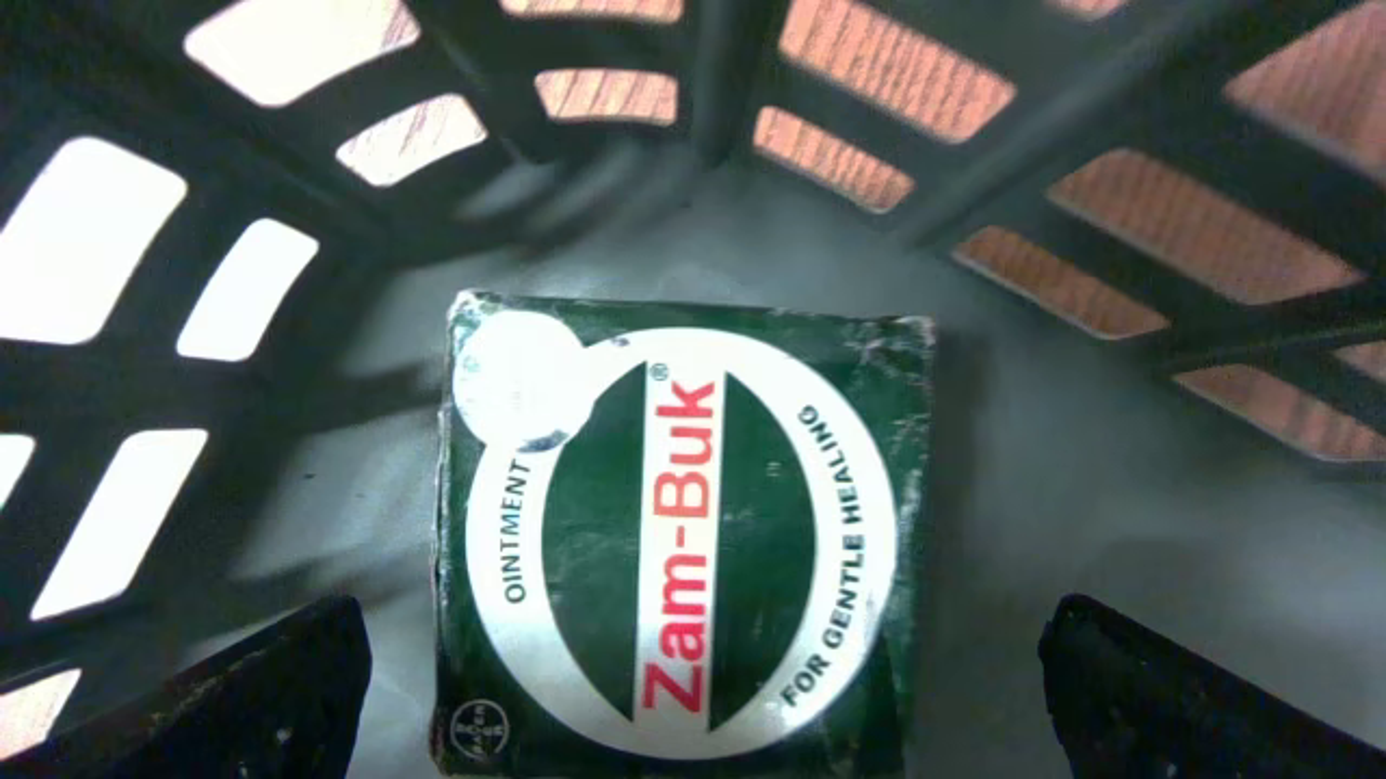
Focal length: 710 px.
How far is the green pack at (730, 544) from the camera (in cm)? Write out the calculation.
True size ~ 6.3 cm
Endpoints: (437, 532), (920, 552)
Size in the image = sqrt((920 - 437)**2 + (552 - 532)**2) = 483 px
Distance from the camera = focal length * true size / size in the image = 710 * 6.3 / 483 = 9.3 cm
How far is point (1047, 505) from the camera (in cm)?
10.4
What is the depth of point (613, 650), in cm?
9.2
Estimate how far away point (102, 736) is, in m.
0.06
